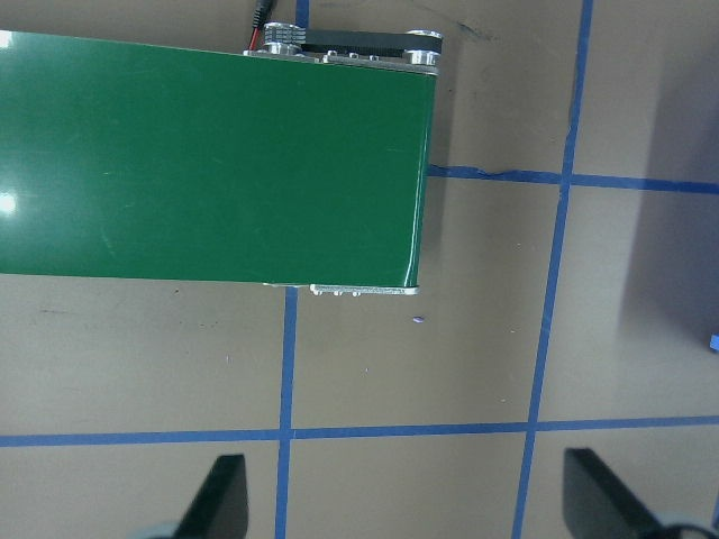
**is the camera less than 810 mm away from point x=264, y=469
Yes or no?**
yes

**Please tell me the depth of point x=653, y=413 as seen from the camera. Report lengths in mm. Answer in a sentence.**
The range from the camera to point x=653, y=413 is 526 mm.

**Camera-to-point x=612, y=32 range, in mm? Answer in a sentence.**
The image puts point x=612, y=32 at a depth of 439 mm.

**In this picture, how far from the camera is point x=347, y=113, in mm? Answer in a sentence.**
Along the camera's viewing axis, point x=347, y=113 is 347 mm out.

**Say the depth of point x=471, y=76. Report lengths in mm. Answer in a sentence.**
Relative to the camera, point x=471, y=76 sits at a depth of 427 mm.

